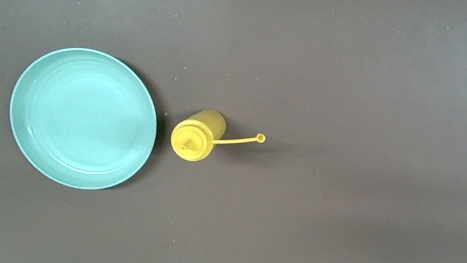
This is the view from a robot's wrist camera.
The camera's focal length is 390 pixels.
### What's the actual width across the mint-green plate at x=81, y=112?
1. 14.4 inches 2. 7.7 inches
2

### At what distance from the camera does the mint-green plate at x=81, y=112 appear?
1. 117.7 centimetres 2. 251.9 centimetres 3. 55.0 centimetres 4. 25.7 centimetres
3

